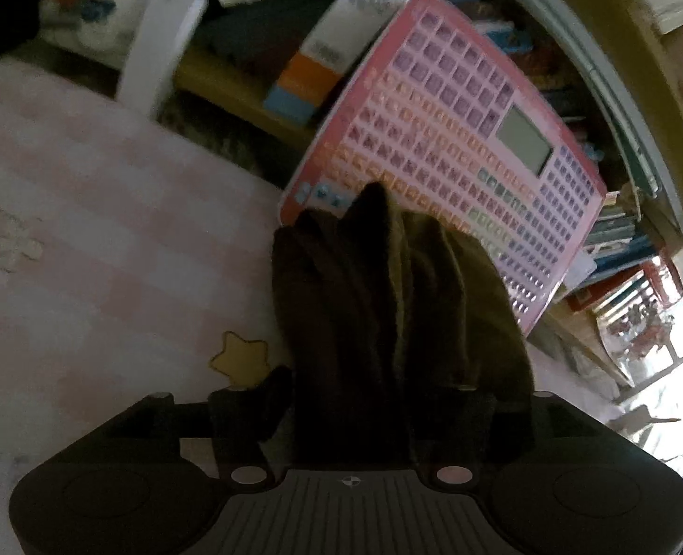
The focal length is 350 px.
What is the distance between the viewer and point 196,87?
249mm

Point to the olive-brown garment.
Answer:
(390,302)

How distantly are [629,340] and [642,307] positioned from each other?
69 millimetres

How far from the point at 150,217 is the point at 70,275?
62 mm

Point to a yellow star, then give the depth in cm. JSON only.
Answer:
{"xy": [239, 355], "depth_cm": 16.4}

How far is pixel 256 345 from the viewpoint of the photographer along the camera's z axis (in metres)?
0.174

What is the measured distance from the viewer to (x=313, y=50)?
0.237 metres

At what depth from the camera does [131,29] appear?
0.237 meters

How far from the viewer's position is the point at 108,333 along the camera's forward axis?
0.129 meters

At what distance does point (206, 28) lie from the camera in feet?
0.829

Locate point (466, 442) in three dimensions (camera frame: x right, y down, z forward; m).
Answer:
(0.028, 0.037, 0.069)

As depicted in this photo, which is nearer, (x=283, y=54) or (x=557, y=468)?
(x=557, y=468)

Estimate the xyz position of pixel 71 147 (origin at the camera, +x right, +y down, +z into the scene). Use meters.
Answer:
(-0.177, -0.086, 0.167)

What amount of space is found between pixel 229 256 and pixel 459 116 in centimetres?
20.7

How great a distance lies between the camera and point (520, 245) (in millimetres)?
320

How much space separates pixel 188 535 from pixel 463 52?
0.319m

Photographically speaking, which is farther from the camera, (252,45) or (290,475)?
(252,45)

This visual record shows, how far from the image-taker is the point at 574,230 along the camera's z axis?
33.5 centimetres

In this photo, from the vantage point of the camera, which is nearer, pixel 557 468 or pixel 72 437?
pixel 557 468
